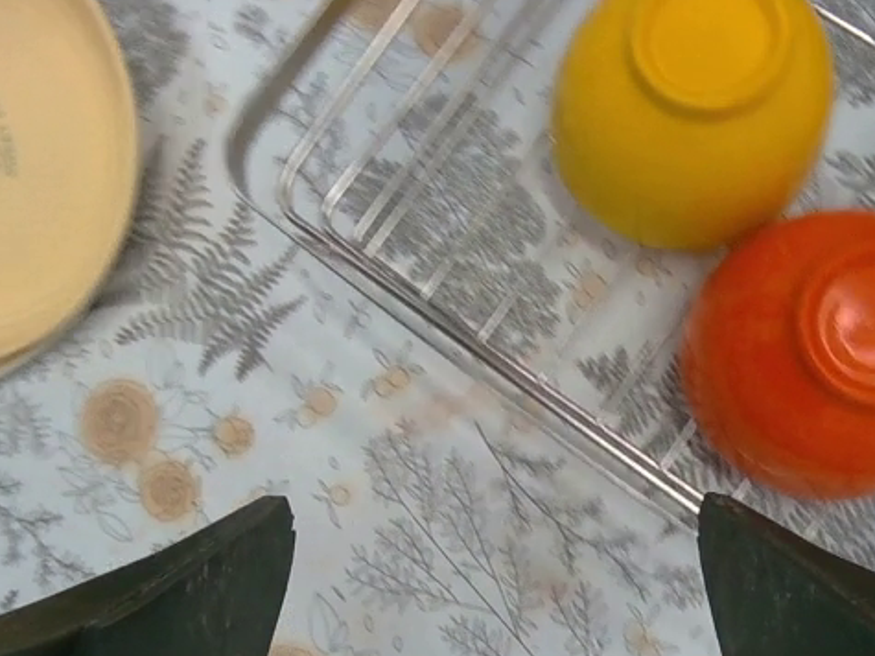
Question: If a spotlight crossed the photo starting at the right edge, would it light the yellow plate @ <24, 111> after or before lighting the centre?
Answer: after

Question: Should a planner that only sees the left half of the picture be able to grasp the yellow plate @ <24, 111>?
Answer: yes

